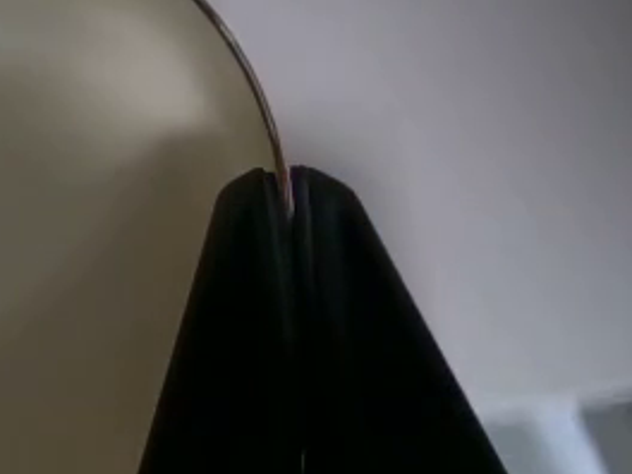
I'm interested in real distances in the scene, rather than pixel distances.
Measure how far the spot at (135,432) and the spot at (27,252) are from each other.
5.2 centimeters

Say the depth of the spot at (70,68).
18.5 centimeters

camera to the spot at (8,87) distance pls
18.7 centimeters

In this picture, how far from the camera is the spot at (130,338)?
18.2 centimeters

camera to the spot at (135,432) distance pls
17.7 centimeters

